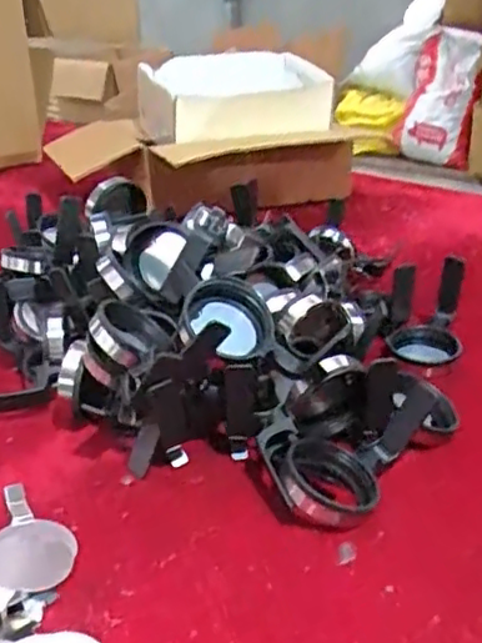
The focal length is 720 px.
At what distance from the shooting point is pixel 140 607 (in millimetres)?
453

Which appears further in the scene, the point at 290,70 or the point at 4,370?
the point at 290,70

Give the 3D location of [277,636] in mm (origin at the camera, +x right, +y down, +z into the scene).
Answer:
(23, 192, 431)

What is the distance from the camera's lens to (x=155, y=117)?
131.0cm

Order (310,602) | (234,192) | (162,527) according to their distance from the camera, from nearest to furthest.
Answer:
1. (310,602)
2. (162,527)
3. (234,192)

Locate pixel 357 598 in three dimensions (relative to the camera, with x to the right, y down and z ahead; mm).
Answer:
(75, 179, 457)

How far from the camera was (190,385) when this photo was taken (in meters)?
0.601

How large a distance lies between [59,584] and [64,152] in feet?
3.317

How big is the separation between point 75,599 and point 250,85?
1.053 metres

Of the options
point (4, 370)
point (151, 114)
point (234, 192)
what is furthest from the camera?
point (151, 114)

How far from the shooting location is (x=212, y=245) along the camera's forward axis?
66.9 centimetres

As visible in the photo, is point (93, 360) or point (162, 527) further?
point (93, 360)

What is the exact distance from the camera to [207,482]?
0.573 m

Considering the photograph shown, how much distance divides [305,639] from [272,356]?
0.212m

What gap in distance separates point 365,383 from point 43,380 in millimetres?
289

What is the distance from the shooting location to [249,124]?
1216 millimetres

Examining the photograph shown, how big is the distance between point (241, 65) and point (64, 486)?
944 millimetres

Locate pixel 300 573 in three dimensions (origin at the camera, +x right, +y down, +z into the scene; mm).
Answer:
(40, 170, 479)

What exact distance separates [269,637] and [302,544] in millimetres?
85

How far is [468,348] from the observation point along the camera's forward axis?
778mm

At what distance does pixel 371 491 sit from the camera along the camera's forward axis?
528 millimetres

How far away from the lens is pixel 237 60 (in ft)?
4.294

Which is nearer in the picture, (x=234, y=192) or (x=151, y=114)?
(x=234, y=192)
